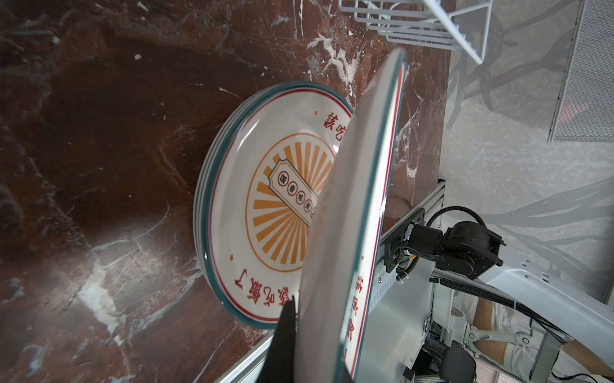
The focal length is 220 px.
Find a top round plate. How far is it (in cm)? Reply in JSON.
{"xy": [267, 165], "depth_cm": 17.2}
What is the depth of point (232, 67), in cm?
16.1
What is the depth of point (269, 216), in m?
0.182
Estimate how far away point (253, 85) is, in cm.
17.5
